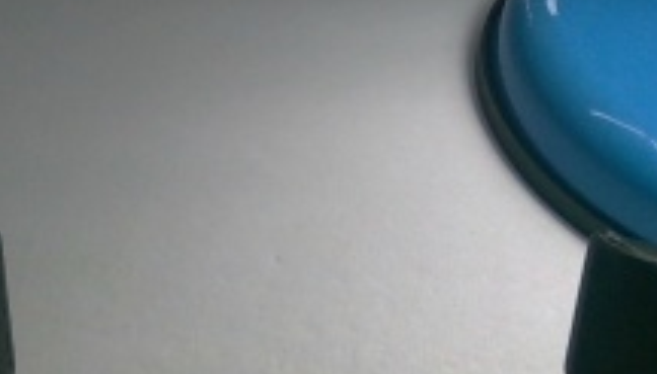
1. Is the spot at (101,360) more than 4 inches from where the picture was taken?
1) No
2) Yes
2
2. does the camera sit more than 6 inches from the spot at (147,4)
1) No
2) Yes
2
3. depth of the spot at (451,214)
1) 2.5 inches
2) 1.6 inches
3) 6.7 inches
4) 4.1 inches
3
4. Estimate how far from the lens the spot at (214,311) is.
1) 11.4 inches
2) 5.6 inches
2
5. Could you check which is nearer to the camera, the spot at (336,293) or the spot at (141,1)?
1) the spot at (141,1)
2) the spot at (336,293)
2
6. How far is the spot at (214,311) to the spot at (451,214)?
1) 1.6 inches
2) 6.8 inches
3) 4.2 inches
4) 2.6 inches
4
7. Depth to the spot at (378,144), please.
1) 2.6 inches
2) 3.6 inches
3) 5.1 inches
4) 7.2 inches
4
